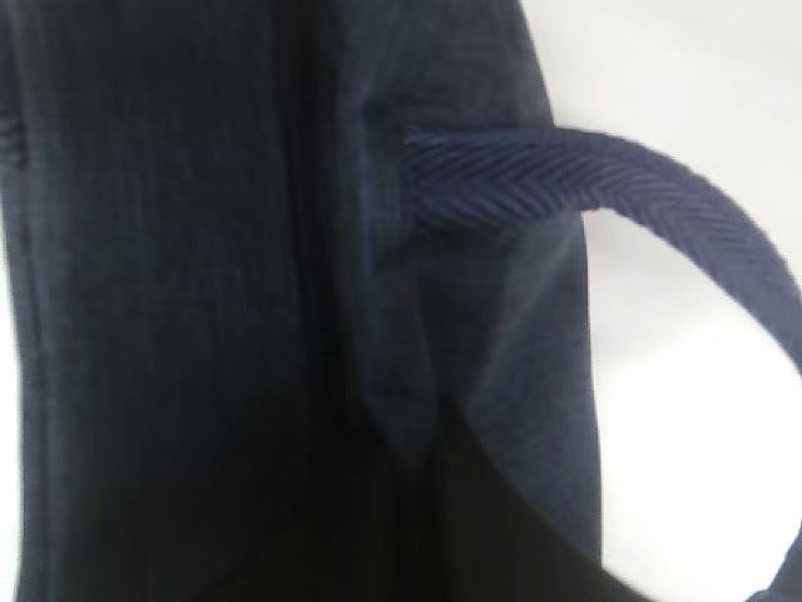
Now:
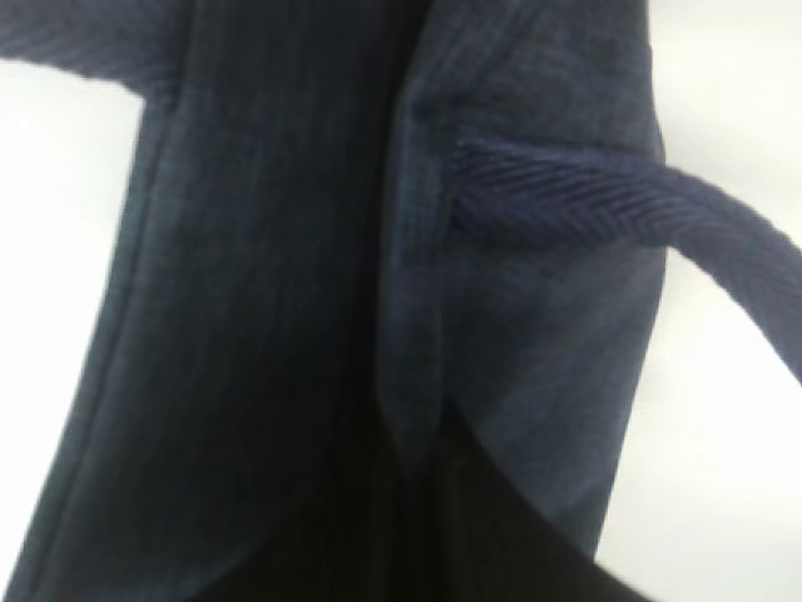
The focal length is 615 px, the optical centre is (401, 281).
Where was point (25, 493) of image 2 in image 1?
out of view
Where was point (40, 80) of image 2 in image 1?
out of view
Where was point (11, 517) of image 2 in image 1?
out of view
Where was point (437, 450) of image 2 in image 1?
on the gripper
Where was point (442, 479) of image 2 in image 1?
on the gripper
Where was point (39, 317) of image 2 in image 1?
out of view
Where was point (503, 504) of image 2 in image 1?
on the gripper
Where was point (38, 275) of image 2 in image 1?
out of view
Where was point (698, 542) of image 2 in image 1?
out of view
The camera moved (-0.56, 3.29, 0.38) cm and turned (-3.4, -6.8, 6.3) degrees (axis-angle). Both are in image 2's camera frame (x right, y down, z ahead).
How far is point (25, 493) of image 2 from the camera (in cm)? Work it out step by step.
In image 1: out of view, so can't triangulate
Depth ≈ 32.0 cm
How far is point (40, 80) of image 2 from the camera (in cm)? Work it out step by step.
In image 1: out of view, so can't triangulate
Depth ≈ 27.8 cm
